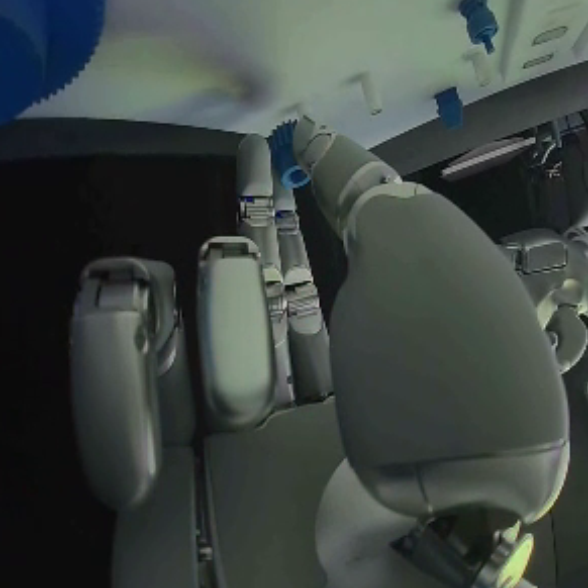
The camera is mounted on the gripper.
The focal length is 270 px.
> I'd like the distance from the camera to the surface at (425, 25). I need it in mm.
87
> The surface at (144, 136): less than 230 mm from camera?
Yes
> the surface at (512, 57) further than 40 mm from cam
Yes
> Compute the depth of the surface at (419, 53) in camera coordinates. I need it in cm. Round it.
11
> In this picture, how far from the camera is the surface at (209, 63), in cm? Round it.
9
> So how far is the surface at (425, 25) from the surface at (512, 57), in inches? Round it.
3
